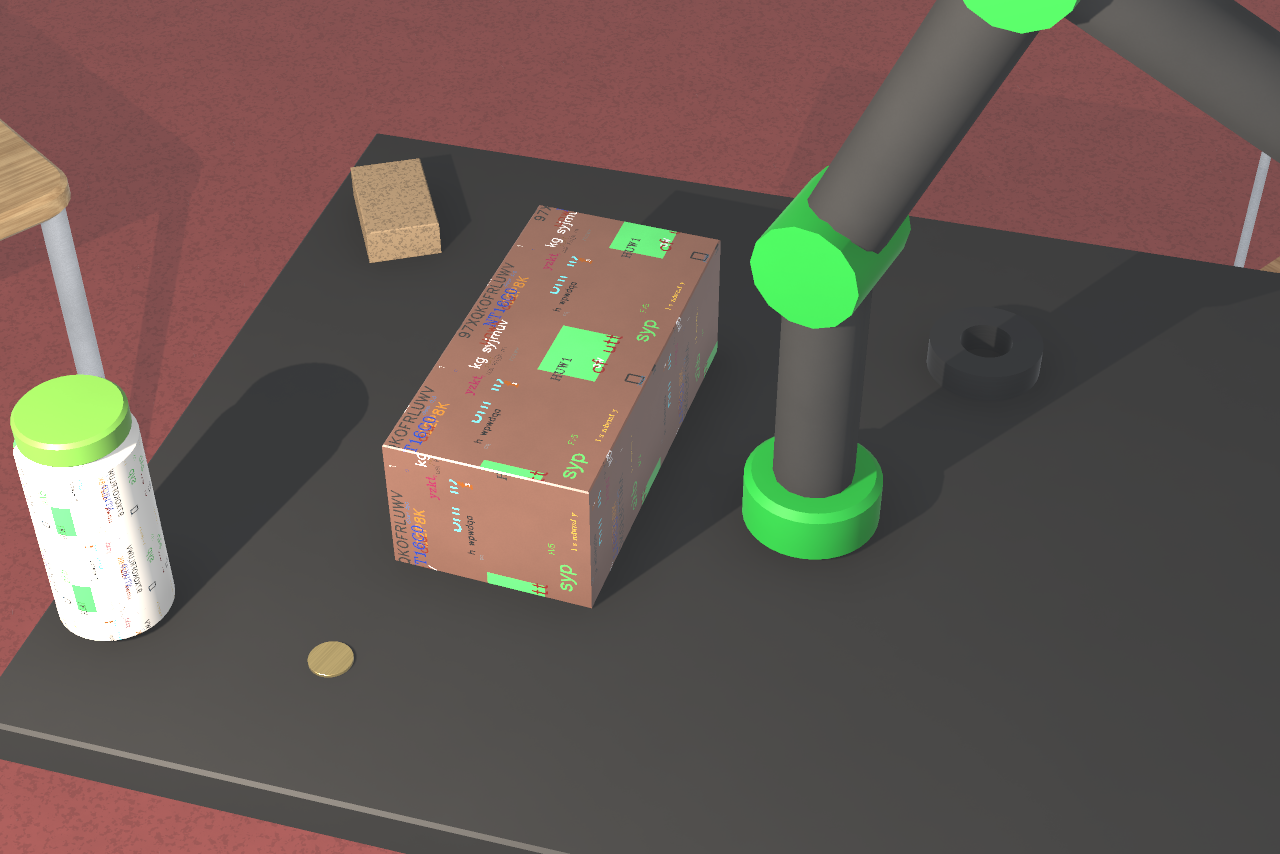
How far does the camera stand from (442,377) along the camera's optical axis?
3.509ft

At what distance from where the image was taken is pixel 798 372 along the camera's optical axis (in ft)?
3.342

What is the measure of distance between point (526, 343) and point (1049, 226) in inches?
70.65

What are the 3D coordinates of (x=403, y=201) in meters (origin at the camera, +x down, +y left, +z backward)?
(-0.150, 0.157, -1.303)

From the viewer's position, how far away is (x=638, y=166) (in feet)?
9.406

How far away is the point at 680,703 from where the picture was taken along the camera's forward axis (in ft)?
3.303

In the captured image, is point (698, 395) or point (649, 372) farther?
point (698, 395)

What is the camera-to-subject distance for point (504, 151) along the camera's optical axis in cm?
289.7

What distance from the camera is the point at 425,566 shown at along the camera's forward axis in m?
1.079

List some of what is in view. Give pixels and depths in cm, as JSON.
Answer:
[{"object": "jar", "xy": [92, 506], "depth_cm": 97.0}]

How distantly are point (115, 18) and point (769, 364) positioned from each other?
227.6 centimetres

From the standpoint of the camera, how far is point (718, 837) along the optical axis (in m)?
0.943

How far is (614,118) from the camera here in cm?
296.5

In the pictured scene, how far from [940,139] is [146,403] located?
1746mm

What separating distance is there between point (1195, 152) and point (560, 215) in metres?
1.936

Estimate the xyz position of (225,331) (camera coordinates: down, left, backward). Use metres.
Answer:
(-0.125, 0.544, -2.576)

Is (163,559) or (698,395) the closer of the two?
(163,559)

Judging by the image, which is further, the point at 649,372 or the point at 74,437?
the point at 649,372
